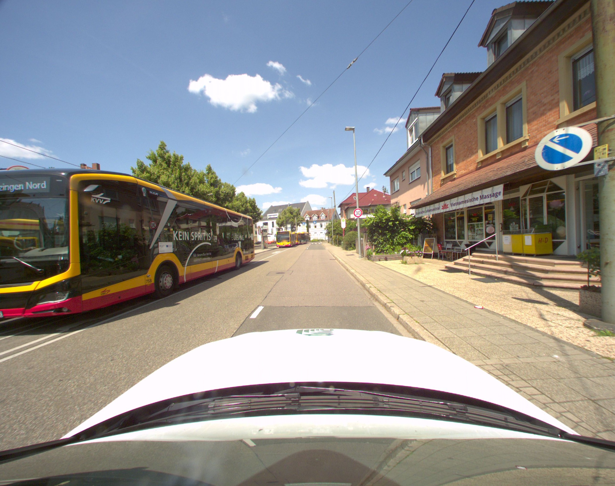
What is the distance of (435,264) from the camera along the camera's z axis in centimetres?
1090

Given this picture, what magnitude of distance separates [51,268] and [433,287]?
8.27 meters

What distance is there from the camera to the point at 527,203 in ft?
25.4

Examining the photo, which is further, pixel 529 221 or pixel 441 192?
pixel 441 192

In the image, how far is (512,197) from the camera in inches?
347

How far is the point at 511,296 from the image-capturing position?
507 centimetres

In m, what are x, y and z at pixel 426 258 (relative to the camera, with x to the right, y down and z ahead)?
(6.62, 0.94, 13.30)

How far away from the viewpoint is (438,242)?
45.9ft

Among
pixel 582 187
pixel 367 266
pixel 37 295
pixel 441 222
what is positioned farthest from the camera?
pixel 441 222

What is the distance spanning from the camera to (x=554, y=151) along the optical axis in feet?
11.7

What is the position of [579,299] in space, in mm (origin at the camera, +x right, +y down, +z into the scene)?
(4592, 980, 3943)

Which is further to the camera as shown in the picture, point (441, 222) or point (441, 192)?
point (441, 222)

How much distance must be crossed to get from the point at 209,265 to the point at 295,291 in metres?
4.37

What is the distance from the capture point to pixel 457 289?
5993 mm

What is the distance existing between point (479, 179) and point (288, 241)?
33313 mm

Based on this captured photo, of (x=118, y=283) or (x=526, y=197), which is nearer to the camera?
(x=118, y=283)

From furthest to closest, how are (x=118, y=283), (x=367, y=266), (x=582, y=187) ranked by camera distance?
(x=367, y=266), (x=582, y=187), (x=118, y=283)

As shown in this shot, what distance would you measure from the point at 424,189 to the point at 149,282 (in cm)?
1615

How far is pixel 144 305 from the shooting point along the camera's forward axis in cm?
590

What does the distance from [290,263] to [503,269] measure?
11013 millimetres

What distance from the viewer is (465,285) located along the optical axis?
6.29 m

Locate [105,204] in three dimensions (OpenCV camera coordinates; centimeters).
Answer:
(-436, -78, 487)

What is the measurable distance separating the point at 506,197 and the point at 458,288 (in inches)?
223
